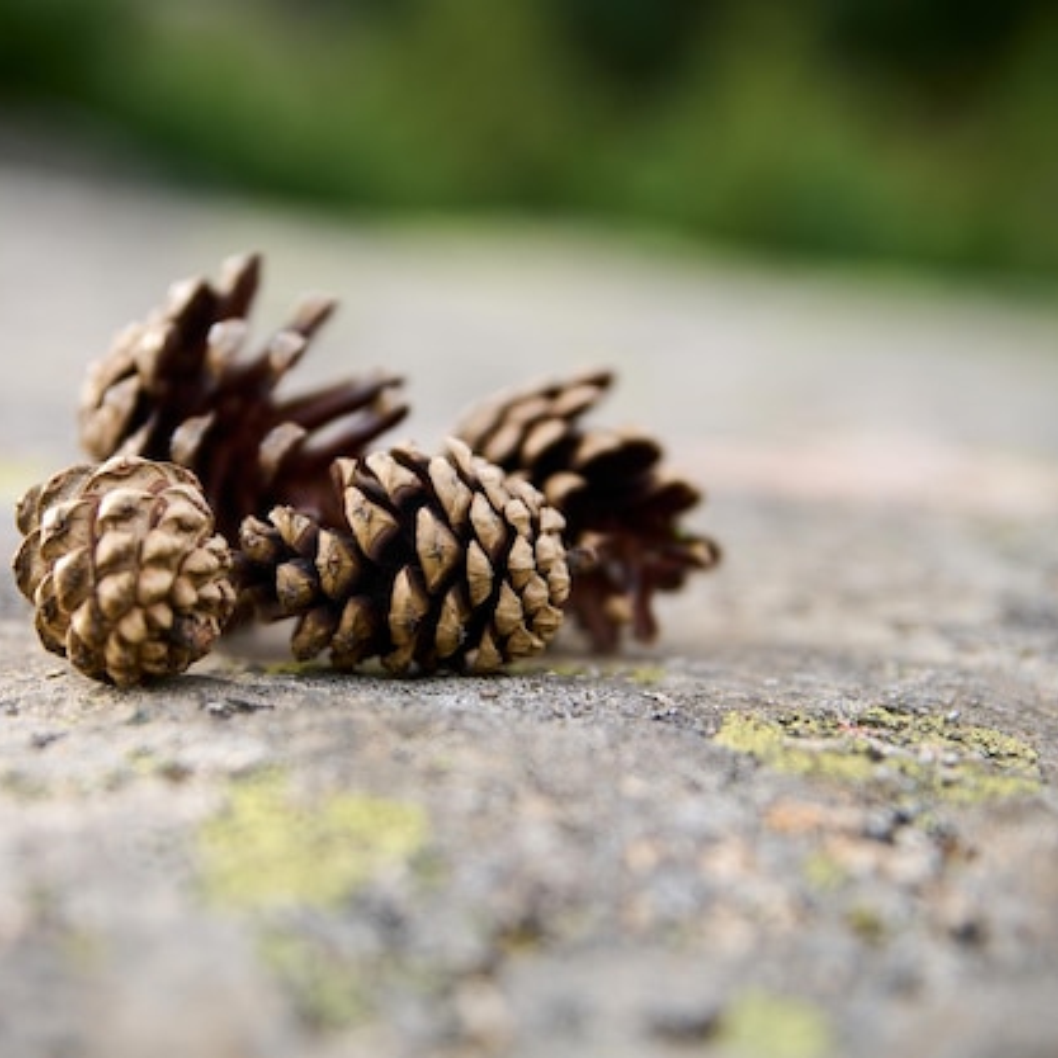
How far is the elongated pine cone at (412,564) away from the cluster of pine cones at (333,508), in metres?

0.017

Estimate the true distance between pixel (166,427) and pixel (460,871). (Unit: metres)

0.101

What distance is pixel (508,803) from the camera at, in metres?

0.247

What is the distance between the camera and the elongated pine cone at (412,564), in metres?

0.291

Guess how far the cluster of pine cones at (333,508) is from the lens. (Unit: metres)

0.302

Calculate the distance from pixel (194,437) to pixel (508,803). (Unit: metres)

0.083

